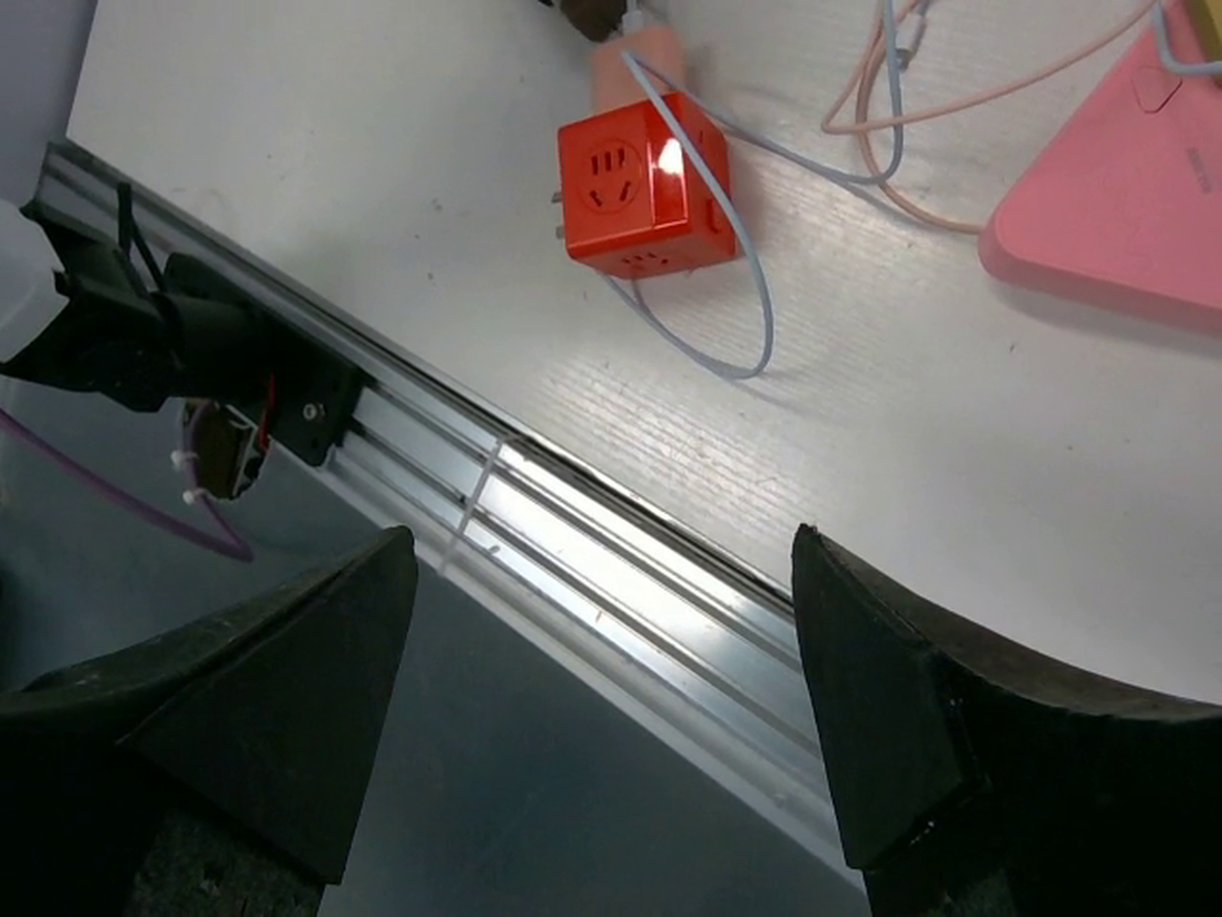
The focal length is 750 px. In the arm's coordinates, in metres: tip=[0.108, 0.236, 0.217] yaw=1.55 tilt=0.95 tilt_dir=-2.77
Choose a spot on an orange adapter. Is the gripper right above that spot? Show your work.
Orange adapter: pixel (642, 218)
Spot straight below the gripper: (839, 486)
Offset right in the picture ≈ -0.067 m
Offset up in the picture ≈ 0.111 m
Picture right, in the arm's axes = (cos(yaw), sin(yaw)) = (cos(1.55), sin(1.55)) = (0.021, 1.000)
Picture up, in the arm's axes = (-sin(yaw), cos(yaw)) = (-1.000, 0.021)
Move = offset right × picture right + offset up × picture up = -0.067 × (0.021, 1.000) + 0.111 × (-1.000, 0.021) = (-0.112, -0.065) m
Goal = tip + move = (0.108, 0.236) + (-0.112, -0.065) = (-0.004, 0.171) m
Distance to move = √((-0.112)² + (-0.065)²) = 0.129 m
Lined up (within 0.02 m)? 0.129 ≥ 0.02, so no
